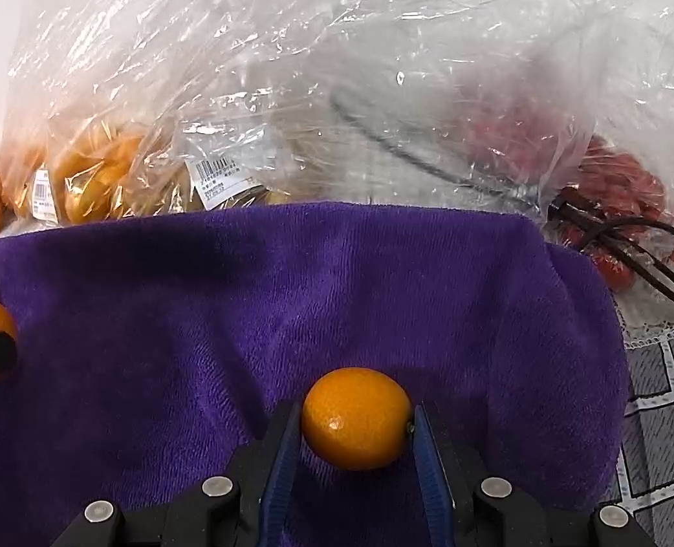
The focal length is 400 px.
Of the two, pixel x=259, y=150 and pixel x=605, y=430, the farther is pixel x=259, y=150.
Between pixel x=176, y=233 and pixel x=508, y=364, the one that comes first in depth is pixel x=508, y=364.
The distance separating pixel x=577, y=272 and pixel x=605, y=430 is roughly 6.1 cm.
